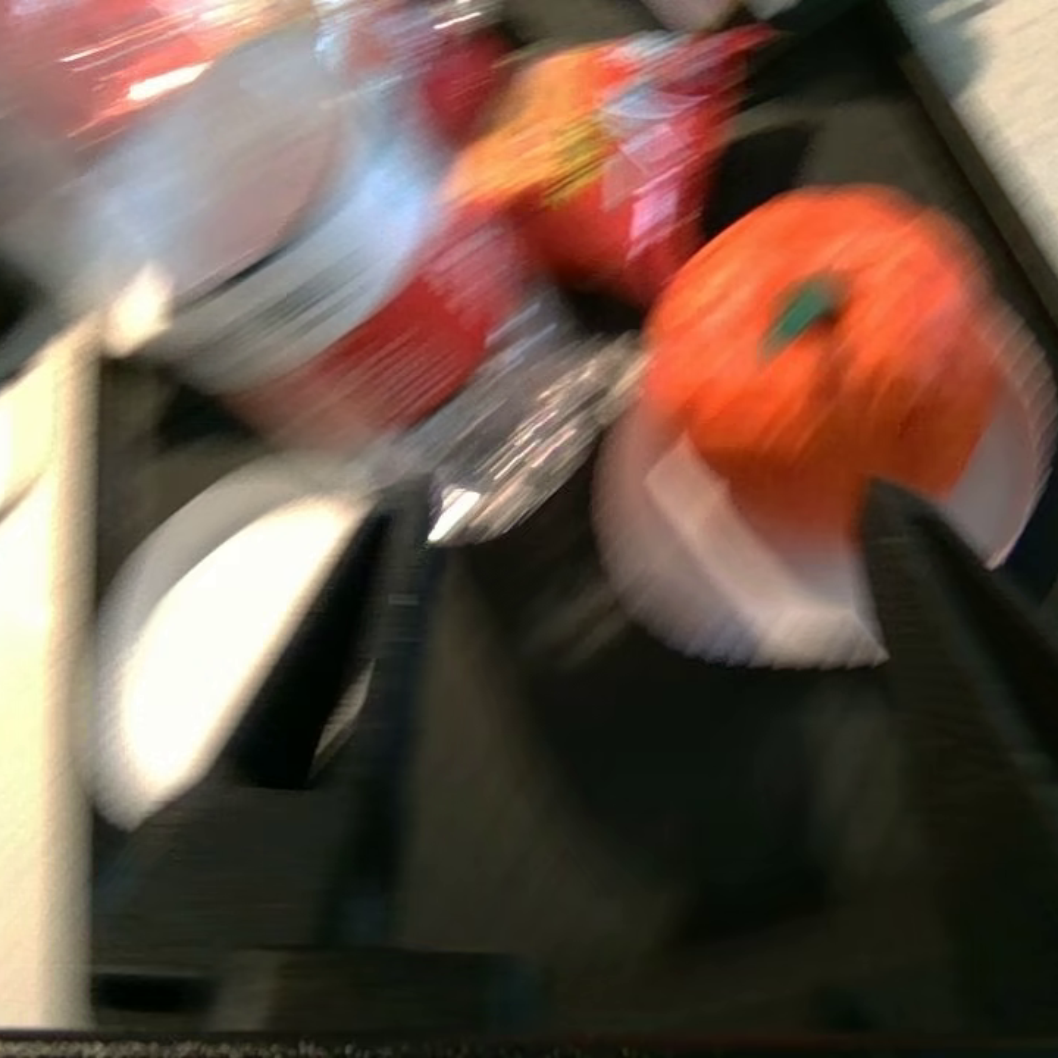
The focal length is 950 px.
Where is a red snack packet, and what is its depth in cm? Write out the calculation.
Pixel: (591, 163)
Edges: (506, 100), (711, 171)
Size in pixels = √((711 − 506)² + (171 − 100)²) = 217 px
True size ≈ 7.0 cm
Distance from the camera = focal length × true size / size in pixels = 950 × 7.0 / 217 = 30.6 cm
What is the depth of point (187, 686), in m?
0.315
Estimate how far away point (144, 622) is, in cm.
32.6
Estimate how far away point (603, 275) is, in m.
0.299
